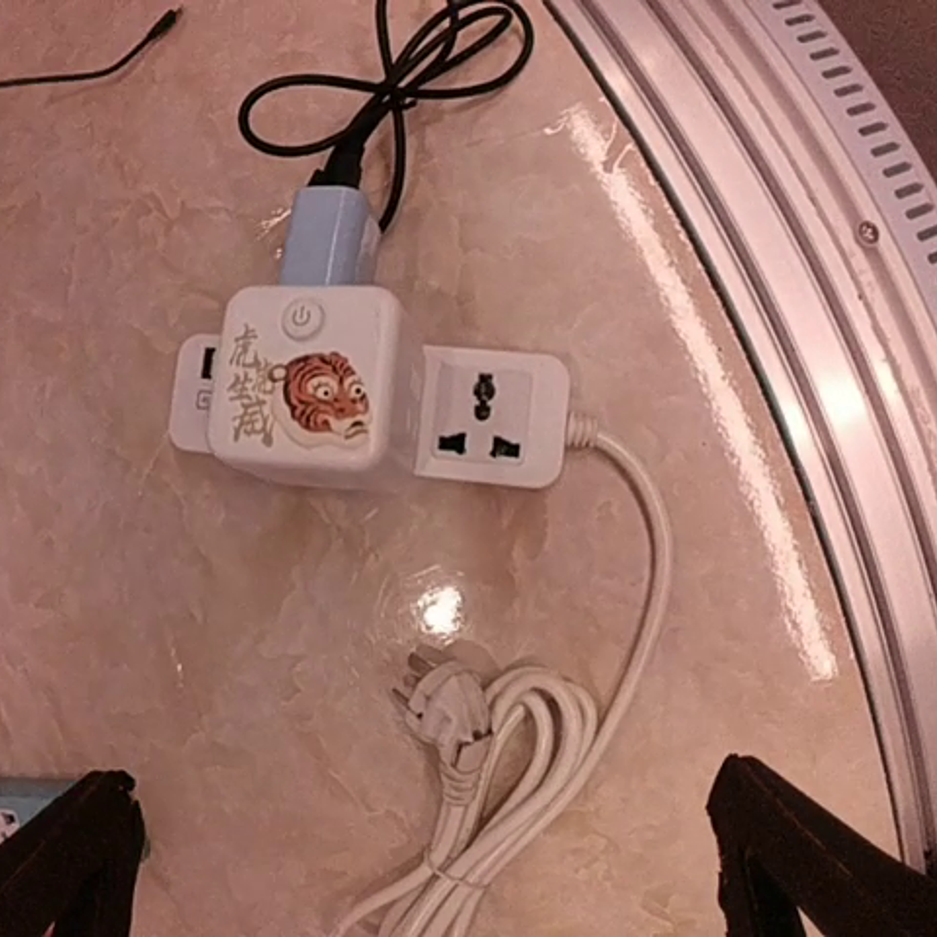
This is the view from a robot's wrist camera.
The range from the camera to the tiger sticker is 7.7 inches.
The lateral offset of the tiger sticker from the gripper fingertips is 1.0 inches to the left.
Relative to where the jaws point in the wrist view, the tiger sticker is 0.7 inches up.
